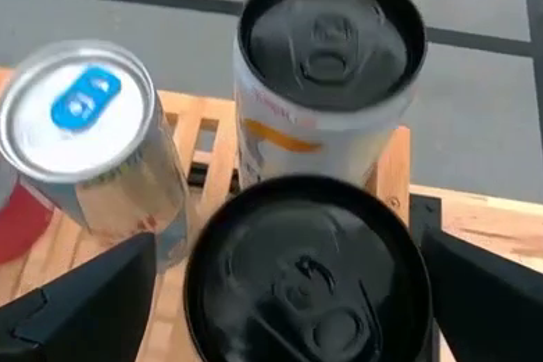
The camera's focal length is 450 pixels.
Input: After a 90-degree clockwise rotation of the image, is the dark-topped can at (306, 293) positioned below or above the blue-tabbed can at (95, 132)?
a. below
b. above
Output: a
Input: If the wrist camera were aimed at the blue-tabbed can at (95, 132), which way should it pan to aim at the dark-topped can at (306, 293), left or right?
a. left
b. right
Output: b
